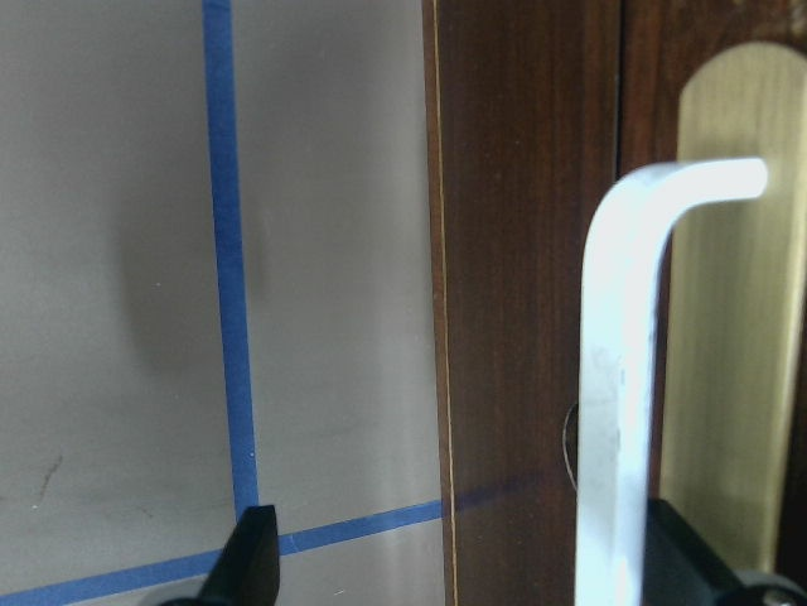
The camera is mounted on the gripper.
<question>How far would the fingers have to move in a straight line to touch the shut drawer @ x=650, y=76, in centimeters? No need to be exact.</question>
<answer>12</answer>
